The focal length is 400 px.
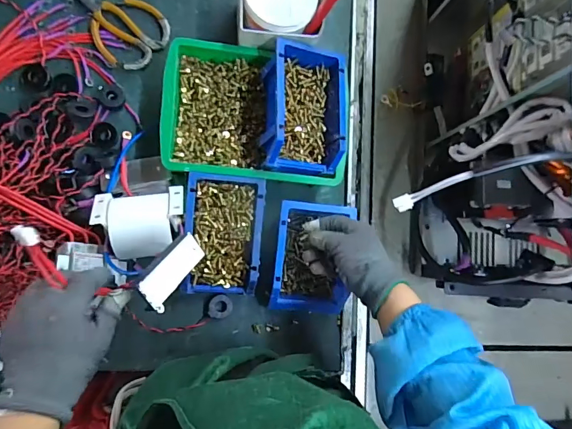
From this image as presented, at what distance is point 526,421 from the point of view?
1.014 ft

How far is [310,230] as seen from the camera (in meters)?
0.521

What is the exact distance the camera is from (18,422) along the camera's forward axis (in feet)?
1.005

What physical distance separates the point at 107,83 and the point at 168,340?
1.259ft

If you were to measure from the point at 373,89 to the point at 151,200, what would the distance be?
1.306 feet

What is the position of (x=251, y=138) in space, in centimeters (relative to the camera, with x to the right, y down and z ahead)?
(-4.8, -10.8, 56.3)

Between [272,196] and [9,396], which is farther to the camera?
[272,196]

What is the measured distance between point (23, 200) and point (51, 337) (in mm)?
256

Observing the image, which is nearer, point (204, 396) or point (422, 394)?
point (204, 396)

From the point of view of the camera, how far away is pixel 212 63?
22.09 inches

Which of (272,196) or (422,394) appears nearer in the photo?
(422,394)

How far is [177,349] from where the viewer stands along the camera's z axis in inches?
22.40

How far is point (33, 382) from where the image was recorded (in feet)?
1.049

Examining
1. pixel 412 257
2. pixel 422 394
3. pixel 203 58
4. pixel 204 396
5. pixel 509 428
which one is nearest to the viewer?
pixel 204 396

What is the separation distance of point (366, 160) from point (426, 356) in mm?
362

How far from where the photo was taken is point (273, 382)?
30.3cm

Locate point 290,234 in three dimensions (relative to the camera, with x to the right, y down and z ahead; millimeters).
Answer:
(6, 30, 604)

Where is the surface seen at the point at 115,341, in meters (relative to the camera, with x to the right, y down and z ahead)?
(-0.236, 0.176, 0.549)

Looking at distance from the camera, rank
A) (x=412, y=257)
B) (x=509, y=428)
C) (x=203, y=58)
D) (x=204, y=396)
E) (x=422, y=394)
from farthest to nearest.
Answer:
(x=412, y=257) > (x=203, y=58) > (x=422, y=394) > (x=509, y=428) > (x=204, y=396)

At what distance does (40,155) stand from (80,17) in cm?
21.4

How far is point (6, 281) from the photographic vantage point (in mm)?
499

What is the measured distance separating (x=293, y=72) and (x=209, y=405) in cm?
43.4

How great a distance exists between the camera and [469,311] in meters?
0.640
